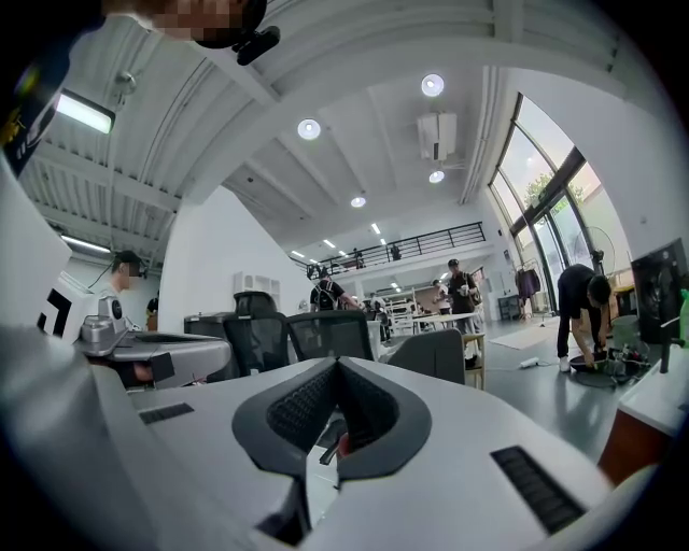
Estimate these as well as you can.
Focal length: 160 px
Q: Is the distance from the camera to point (362, 132) smaller than the distance from the camera to point (262, 173)? Format: JSON
A: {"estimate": true}
Q: Which one is farther, camera-wise: point (307, 182) or point (347, 157)? Format: JSON
A: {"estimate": "point (307, 182)"}
Q: How far is point (317, 172) from me, looking through this camera (meters)? Format: JSON
A: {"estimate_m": 4.2}
Q: If you measured straight from point (317, 172) to point (262, 173) with a ruler, what would you get (meters)? Format: JSON
A: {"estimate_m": 1.5}
Q: Let me know the depth of point (240, 353). Report lengths in meters. Format: JSON
A: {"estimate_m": 0.9}
